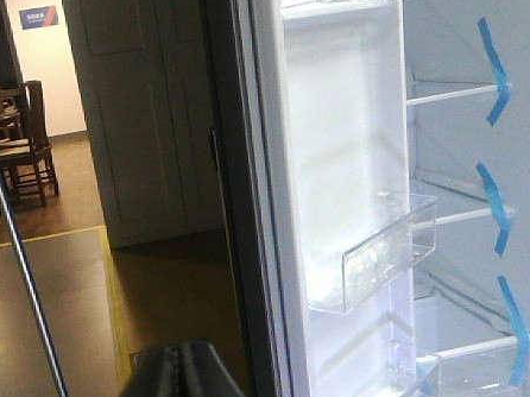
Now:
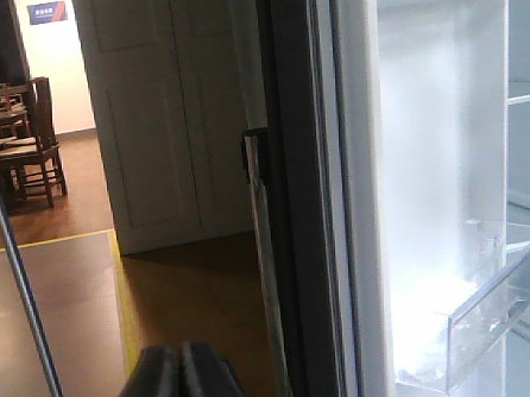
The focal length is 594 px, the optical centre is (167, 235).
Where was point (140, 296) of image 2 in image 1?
[129, 285]
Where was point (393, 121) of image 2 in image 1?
[308, 113]
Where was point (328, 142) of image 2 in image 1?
[253, 127]
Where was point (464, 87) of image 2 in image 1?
[370, 87]
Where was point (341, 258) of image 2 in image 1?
[266, 214]
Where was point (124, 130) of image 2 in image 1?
[112, 130]
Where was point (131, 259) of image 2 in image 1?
[120, 252]
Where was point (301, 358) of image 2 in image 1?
[241, 294]
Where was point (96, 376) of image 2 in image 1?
[88, 355]
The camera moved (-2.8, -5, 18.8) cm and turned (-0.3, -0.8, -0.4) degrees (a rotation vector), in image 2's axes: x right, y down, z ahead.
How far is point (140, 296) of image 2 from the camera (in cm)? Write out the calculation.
Match in image 1: (129, 285)
Lens distortion: small
Without the rotation = (129, 285) rotated by (0.3, 0.8, 0.4) degrees = (137, 282)
Parallax in y = 282 - 296 = -14 px
Pixels from centre = 282 - 235 = 47 px
Depth = (focal length * move down - pixels from centre * move ahead) / parallax = (594 * (-5) - 47 * 18.8) / (-14) = (-2970 - 883.6) / (-14) = -3853.6 / (-14) = 275.3 cm
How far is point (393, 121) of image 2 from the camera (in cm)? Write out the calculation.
Match in image 1: (308, 113)
Lens distortion: small
Without the rotation = (308, 113) rotated by (0.3, 0.8, 0.4) degrees = (318, 110)
Parallax in x = 318 - 393 = -75 px
Pixels from centre = 318 - 167 = 151 px
Depth = (focal length * move right - pixels from centre * move ahead) / parallax = (594 * (-2.8) - 151 * 18.8) / (-75) = (-1663.2 - 2838.8) / (-75) = -4502 / (-75) = 60.0 cm
